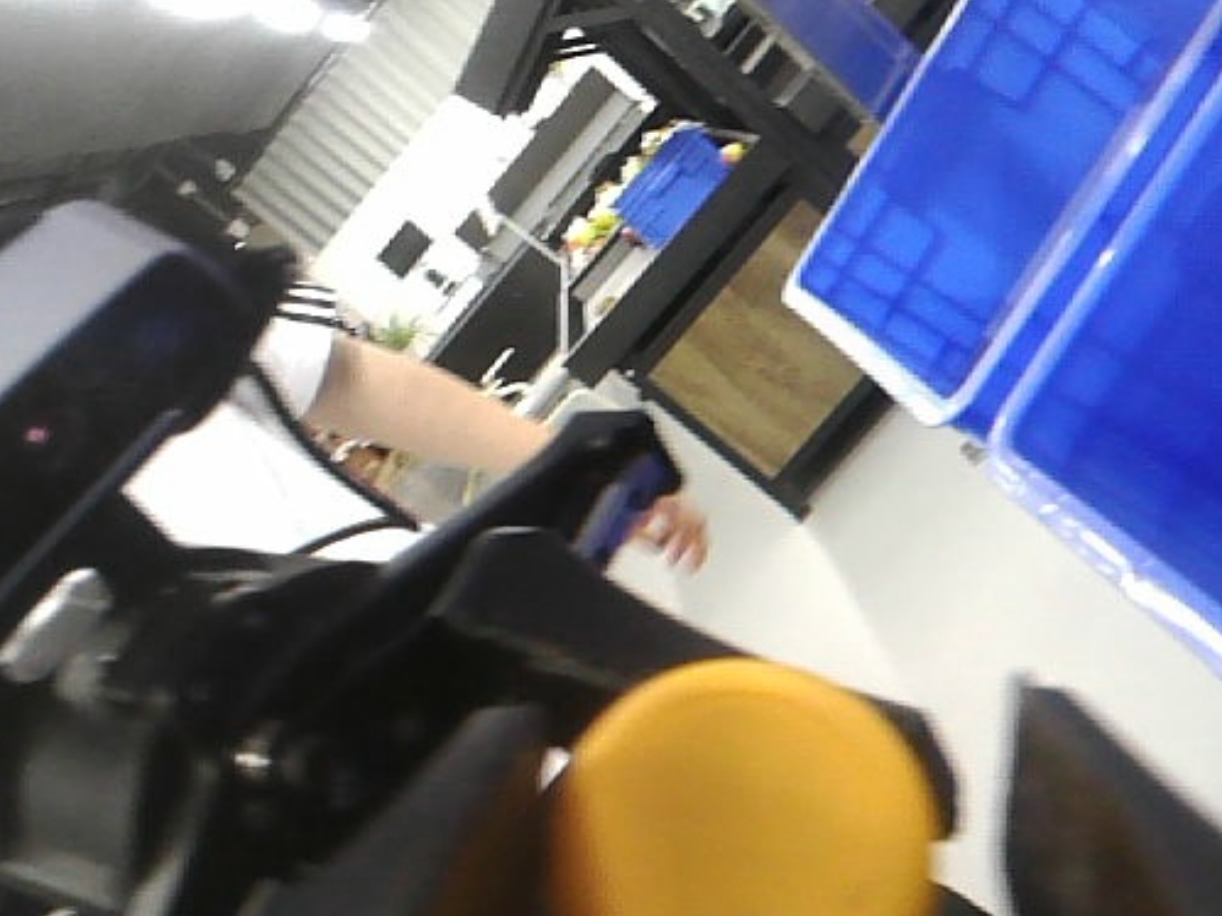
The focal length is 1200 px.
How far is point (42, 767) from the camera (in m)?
0.185
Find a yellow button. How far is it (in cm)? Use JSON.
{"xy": [743, 826], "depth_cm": 10.8}
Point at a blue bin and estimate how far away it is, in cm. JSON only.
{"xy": [1193, 429], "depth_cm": 51.0}
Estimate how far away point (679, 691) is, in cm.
11.3
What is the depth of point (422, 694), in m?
0.186
